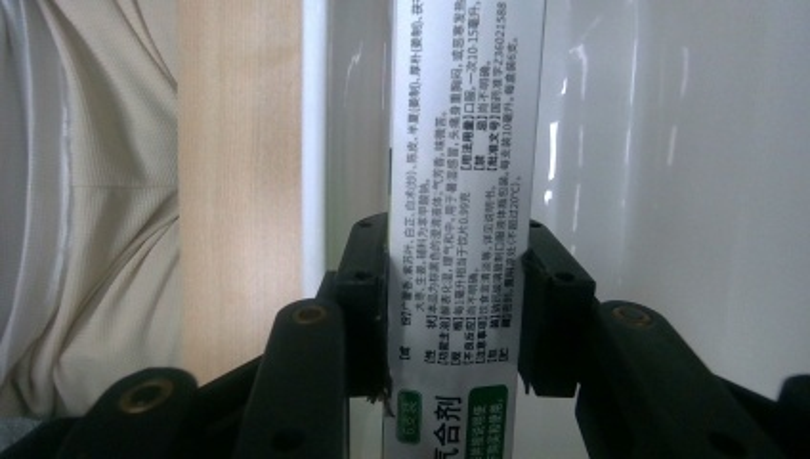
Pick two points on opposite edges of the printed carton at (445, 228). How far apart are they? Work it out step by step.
Actual span ~ 2.8 cm
Edge pixels: (388, 227), (528, 231)
Span in pixels = sqrt((528 - 388)**2 + (231 - 227)**2) = 140 px
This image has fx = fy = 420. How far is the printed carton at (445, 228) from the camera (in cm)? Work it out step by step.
Depth = focal length * actual span / span in pixels = 420 * 2.8 / 140 = 8.4 cm
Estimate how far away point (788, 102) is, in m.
0.254
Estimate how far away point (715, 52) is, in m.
0.251
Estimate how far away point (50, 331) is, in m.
0.294
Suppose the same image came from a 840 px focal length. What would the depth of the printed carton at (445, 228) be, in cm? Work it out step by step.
Depth = focal length * actual span / span in pixels = 840 * 2.8 / 140 = 16.8 cm
